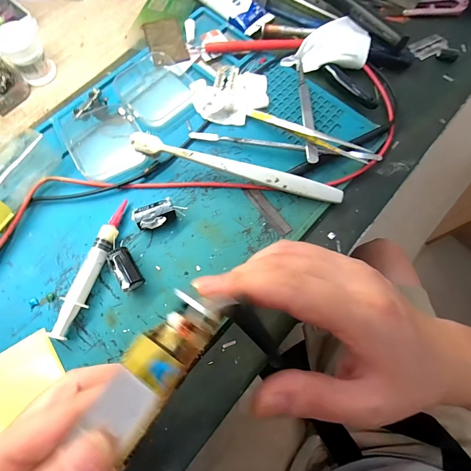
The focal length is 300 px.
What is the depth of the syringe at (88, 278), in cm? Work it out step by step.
Opposite edges: (127, 202), (53, 338)
Real size across the view ≈ 12.2 cm
Apparent size = √((127 - 53)² + (338 - 202)²) = 155 px
Depth = focal length × real size / apparent size = 300 × 12.2 / 155 = 23.6 cm
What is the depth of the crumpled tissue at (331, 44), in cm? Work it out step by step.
Opposite edges: (281, 60), (368, 55)
Real size across the view ≈ 8.9 cm
Apparent size = √((368 - 281)² + (60 - 55)²) = 87 px
Depth = focal length × real size / apparent size = 300 × 8.9 / 87 = 30.7 cm
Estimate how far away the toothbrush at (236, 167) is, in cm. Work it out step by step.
Opposite edges: (130, 139), (342, 199)
Real size across the view ≈ 18.9 cm
Apparent size = √((342 - 130)² + (199 - 139)²) = 220 px
Depth = focal length × real size / apparent size = 300 × 18.9 / 220 = 25.8 cm
